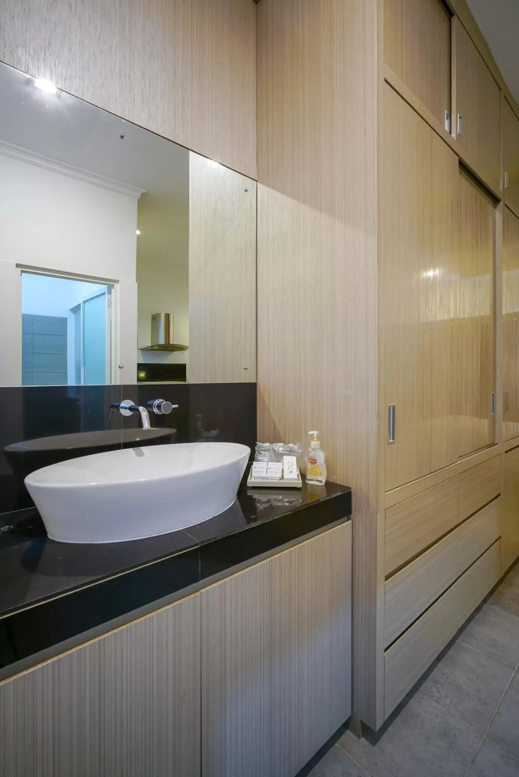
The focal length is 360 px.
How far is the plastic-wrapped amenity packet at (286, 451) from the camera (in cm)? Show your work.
Edge pixels: (273, 452), (301, 452)
Actual size ≈ 10.0 cm
Size in pixels = 301 - 273 = 28 px
Distance = focal length × actual size / size in pixels = 360 × 10.0 / 28 = 128.6 cm
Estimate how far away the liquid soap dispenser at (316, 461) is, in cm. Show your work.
Edge pixels: (315, 430), (316, 485)
Actual size ≈ 17.5 cm
Size in pixels = √((316 - 315)² + (485 - 430)²) = 55 px
Distance = focal length × actual size / size in pixels = 360 × 17.5 / 55 = 114.5 cm
